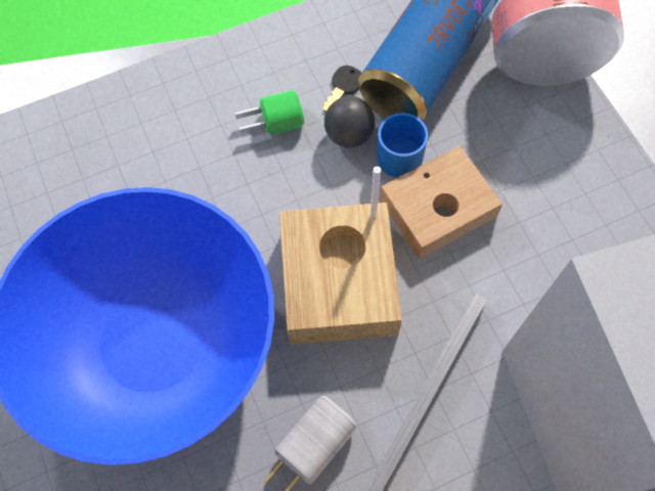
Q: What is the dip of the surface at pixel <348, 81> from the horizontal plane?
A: ~0 deg
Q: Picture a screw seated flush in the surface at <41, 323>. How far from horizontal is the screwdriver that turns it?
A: ~37 deg
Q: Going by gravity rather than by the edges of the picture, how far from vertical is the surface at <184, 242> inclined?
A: ~42 deg
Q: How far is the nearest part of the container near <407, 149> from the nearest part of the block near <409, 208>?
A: ~0.5 centimeters
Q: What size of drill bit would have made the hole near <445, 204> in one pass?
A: ~1.7 centimeters
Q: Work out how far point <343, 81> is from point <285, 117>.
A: ~5.9 centimeters
